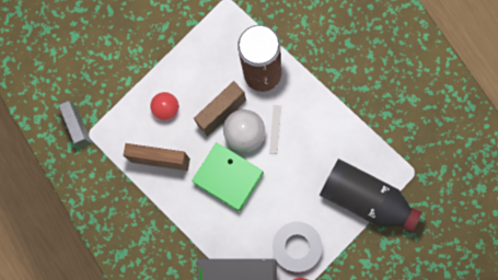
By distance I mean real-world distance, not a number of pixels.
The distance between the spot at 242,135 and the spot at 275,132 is 0.066 m.
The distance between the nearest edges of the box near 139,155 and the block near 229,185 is 0.015 m.
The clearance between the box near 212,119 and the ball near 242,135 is 0.006 m.
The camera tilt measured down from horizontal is 79°.
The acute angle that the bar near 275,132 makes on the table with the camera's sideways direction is 85°.
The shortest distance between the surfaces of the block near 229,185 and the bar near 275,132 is 0.027 m.
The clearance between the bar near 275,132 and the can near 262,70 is 0.021 m.
